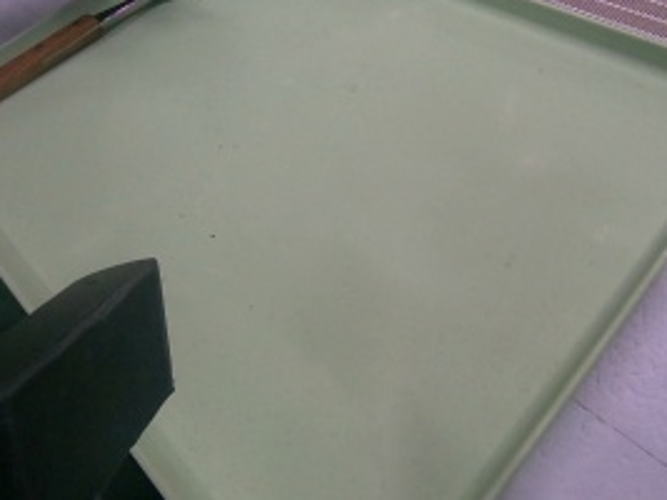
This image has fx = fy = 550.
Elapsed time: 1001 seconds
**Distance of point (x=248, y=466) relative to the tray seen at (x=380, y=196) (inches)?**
4.7 inches

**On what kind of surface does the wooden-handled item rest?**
A pale green tray.

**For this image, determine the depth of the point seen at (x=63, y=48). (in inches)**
13.5 inches

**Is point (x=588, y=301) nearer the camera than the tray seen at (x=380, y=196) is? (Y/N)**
Y

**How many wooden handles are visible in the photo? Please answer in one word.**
One.

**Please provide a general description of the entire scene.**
A pale green tray with raised edges fills most of the view, and its surface is largely bare apart from a few small specks. An item with a brown wooden handle lies at the upper left, and a dark gripper part extends in from the lower left. A pale purplish surface is visible beyond the tray, with a patterned reddish and white material at the upper right.

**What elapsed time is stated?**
The stated elapsed time is 1001 seconds.

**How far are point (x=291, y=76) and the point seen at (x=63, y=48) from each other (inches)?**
6.0 inches

